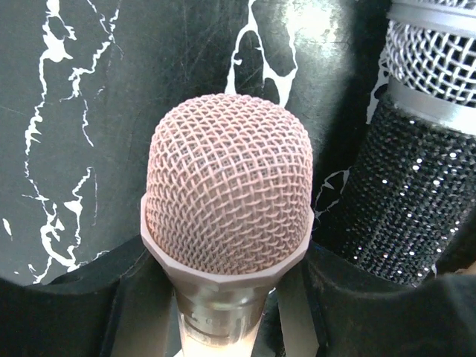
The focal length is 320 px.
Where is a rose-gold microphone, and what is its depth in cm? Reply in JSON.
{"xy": [227, 216], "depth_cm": 8.2}
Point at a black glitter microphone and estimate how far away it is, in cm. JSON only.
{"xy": [468, 47], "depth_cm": 6.9}
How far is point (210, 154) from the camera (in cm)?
8.0
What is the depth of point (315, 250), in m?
0.098
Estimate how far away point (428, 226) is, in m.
0.099
